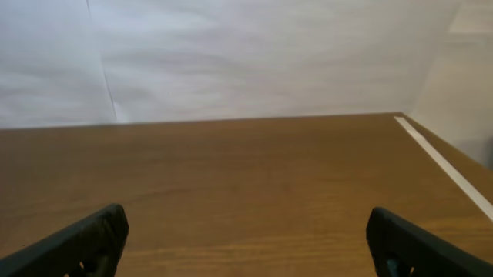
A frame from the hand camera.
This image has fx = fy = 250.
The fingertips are 9.0 inches off the table.
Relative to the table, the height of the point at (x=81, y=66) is 5.9 inches.
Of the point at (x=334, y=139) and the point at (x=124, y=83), the point at (x=334, y=139) is lower.
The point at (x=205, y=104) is 1.7 inches above the table.
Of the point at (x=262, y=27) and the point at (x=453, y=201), the point at (x=262, y=27) is higher.
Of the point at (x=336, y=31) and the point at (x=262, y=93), the point at (x=336, y=31) is higher.
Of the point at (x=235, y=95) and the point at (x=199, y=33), the point at (x=235, y=95) is lower.
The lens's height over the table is 12.1 inches.
